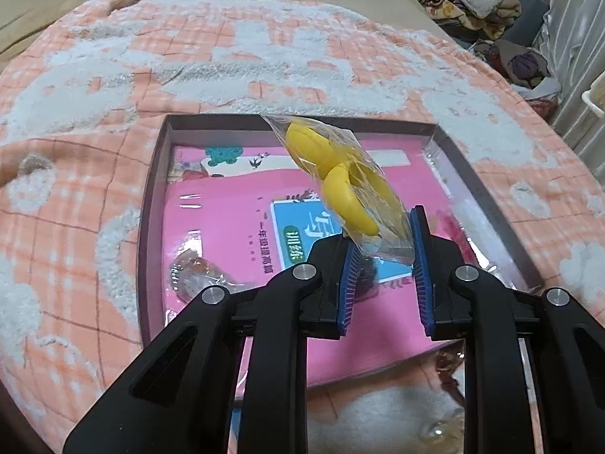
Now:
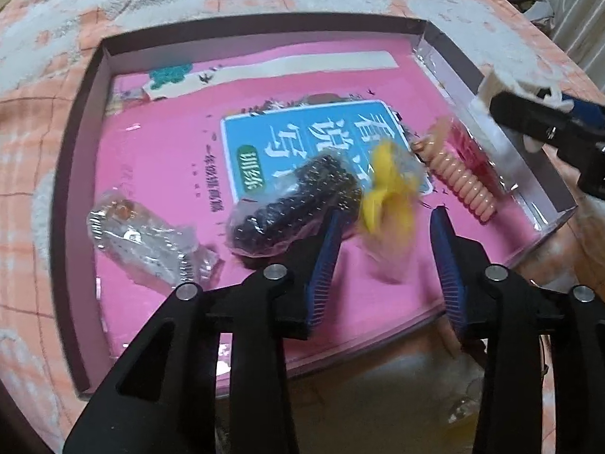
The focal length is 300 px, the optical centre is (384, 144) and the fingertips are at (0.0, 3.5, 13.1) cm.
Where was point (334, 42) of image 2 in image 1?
[359, 141]
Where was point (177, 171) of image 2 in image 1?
[236, 238]
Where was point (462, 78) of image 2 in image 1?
[461, 176]
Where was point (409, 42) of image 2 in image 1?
[421, 141]
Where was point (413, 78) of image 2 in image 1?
[421, 175]
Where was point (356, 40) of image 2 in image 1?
[377, 139]
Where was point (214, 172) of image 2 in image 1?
[266, 243]
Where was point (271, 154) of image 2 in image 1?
[309, 234]
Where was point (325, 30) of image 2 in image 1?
[351, 130]
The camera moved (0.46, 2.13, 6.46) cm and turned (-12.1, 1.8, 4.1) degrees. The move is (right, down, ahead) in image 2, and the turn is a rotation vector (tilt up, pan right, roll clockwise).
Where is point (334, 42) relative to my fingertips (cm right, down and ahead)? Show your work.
Same point in image 1: (359, 141)
Lens distortion: too large to triangulate
Depth ≈ 25.5 cm
Right of the camera ≈ -4.4 cm
Down from the camera ≈ -9.1 cm
Offset = (right, down, depth) − fingertips = (-4.4, -9.1, 25.5) − (0.0, 3.5, 13.1) = (-4.4, -12.6, 12.4) cm
Is that point where the fingertips would close? no
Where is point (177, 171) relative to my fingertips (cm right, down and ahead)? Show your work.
Same point in image 1: (236, 238)
Lens distortion: too large to triangulate
Depth ≈ 14.2 cm
Right of the camera ≈ -11.9 cm
Down from the camera ≈ 1.6 cm
Offset = (right, down, depth) − fingertips = (-11.9, 1.6, 14.2) − (0.0, 3.5, 13.1) = (-11.9, -1.9, 1.1) cm
Is that point where the fingertips would close? no
